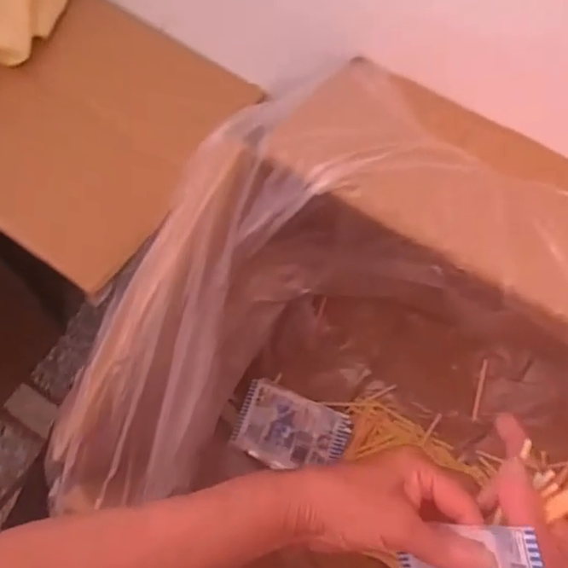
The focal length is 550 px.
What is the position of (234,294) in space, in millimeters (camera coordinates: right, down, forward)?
(-37, 8, 407)

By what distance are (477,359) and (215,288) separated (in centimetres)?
31.4

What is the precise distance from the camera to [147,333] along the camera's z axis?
35.1 centimetres

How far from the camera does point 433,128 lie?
356 mm

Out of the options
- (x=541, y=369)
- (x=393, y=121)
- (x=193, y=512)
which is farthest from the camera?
(x=541, y=369)

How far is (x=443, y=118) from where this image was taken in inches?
14.42

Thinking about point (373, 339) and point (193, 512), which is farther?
point (373, 339)

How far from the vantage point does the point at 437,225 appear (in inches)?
12.13

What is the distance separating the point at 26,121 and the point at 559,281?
42.9 centimetres

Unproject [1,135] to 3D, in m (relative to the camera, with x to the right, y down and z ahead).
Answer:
(-0.234, -0.123, 0.455)

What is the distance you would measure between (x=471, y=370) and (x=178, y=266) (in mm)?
336

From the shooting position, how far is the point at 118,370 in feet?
1.164

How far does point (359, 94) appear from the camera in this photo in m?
0.362

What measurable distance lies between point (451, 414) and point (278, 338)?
0.193m

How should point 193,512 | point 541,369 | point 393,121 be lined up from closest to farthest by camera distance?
point 193,512, point 393,121, point 541,369

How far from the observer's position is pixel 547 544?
318 mm

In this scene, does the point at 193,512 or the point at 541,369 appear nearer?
the point at 193,512

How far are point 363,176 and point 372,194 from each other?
0.037 feet

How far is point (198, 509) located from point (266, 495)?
0.041m

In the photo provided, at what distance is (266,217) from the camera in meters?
0.345

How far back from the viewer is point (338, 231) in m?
0.359

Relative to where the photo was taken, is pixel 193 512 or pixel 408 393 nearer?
pixel 193 512

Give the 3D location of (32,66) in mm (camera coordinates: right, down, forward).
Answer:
(-222, -192, 485)
